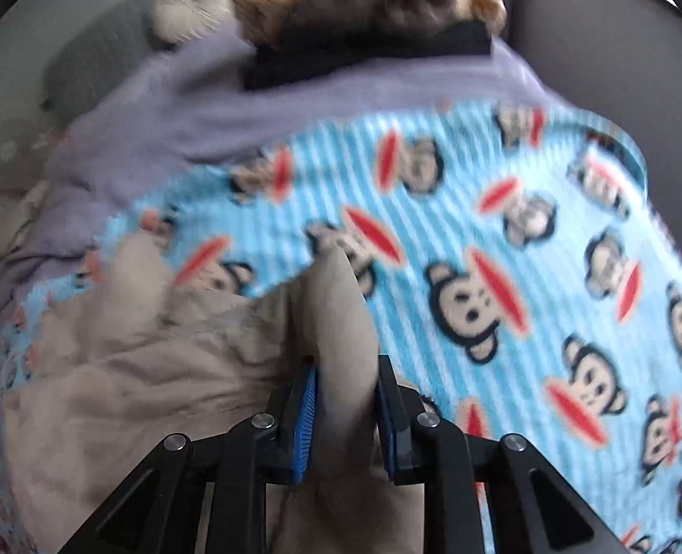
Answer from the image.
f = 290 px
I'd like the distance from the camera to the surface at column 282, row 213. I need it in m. 0.224 meters
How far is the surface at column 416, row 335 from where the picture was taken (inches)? 6.7 inches
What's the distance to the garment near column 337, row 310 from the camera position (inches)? 4.5 inches
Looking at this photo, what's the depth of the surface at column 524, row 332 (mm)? 158 millimeters
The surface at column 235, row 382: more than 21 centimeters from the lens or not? no
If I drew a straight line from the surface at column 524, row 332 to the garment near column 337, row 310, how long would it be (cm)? 12.7 centimeters
